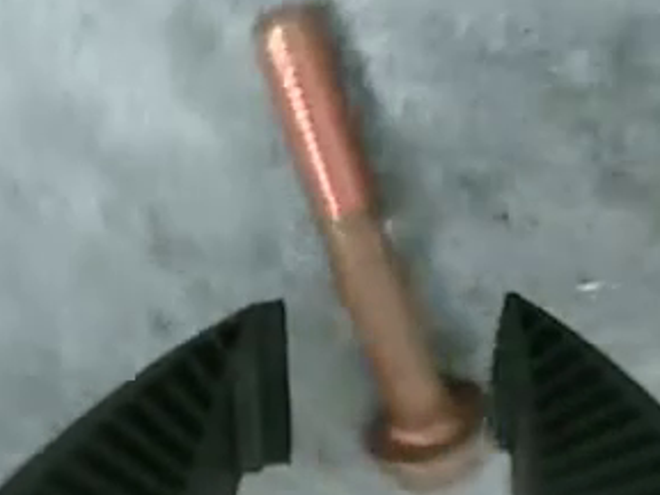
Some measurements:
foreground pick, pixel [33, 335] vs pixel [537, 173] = pixel [537, 173]
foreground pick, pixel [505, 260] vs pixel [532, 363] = pixel [532, 363]
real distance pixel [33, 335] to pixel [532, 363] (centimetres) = 9
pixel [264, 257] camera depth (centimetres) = 16
